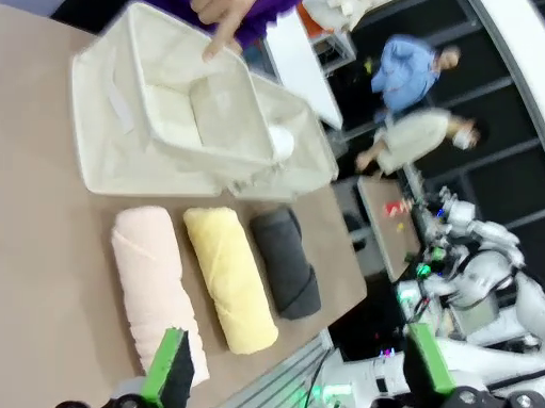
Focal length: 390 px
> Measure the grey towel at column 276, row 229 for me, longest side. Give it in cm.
19.9 centimeters.
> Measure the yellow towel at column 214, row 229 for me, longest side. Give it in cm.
21.3 centimeters.
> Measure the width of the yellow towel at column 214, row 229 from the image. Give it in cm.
About 7.7 centimeters.
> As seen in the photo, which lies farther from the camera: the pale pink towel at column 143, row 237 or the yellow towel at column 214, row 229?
I'd go with the yellow towel.
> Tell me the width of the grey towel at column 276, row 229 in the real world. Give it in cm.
About 7.5 centimeters, judging by the image.
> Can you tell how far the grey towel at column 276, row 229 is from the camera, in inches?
The camera is 27.5 inches from the grey towel at column 276, row 229.
